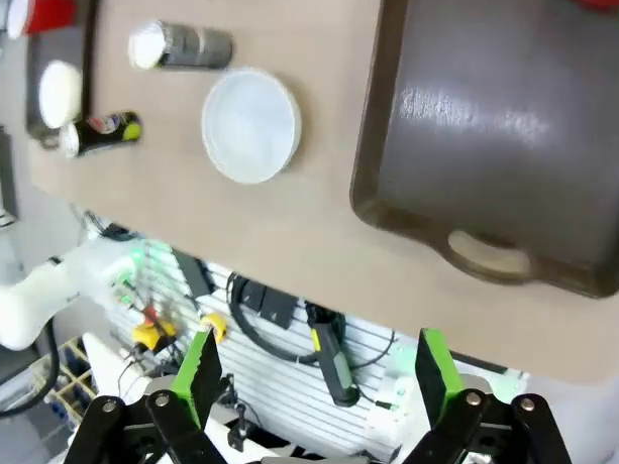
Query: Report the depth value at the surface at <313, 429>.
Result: 75.6 cm
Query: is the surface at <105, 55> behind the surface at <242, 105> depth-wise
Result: Yes
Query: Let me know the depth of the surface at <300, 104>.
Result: 37.0 cm
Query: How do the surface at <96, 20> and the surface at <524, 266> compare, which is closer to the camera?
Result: The surface at <524, 266>
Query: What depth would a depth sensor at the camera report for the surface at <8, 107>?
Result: 249.3 cm
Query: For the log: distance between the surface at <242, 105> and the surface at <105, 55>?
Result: 31.1 cm
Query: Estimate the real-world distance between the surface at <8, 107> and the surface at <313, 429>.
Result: 374.0 cm
